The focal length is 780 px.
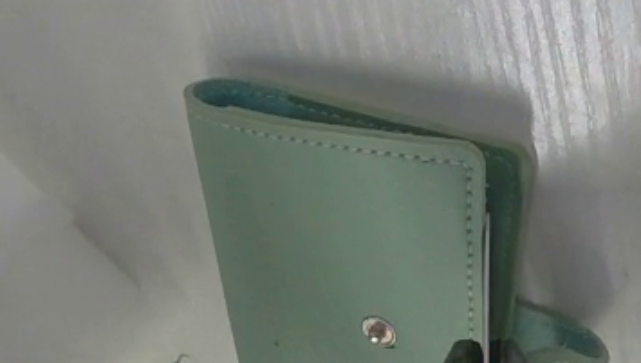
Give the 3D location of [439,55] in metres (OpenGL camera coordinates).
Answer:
(0.025, 0.026, -0.162)

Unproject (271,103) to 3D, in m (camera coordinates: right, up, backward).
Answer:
(-0.010, 0.017, -0.190)

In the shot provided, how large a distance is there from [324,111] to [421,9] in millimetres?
35

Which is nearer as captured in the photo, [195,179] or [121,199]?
[195,179]

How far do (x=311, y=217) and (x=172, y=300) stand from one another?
0.094 m

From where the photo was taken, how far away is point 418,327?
0.178m

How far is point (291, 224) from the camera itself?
7.18 inches

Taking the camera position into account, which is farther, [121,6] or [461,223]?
[121,6]

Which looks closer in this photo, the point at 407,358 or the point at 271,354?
the point at 407,358

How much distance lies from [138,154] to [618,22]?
139mm

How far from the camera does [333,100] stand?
183 millimetres

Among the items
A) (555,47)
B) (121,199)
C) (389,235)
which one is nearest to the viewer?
(555,47)

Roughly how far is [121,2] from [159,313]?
10.3cm

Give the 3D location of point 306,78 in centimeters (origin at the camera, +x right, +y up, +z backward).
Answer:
(-0.2, 2.3, -18.5)

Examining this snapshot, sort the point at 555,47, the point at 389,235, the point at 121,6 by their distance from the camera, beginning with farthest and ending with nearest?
the point at 121,6
the point at 389,235
the point at 555,47

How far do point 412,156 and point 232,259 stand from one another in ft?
0.197

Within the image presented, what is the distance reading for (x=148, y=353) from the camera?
0.271 metres

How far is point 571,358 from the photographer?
0.173 m

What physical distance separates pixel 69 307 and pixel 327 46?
123 mm

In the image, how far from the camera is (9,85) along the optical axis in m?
0.245

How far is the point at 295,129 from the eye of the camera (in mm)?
170

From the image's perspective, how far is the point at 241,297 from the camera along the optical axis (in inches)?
7.96

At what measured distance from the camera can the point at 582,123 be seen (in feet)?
0.496
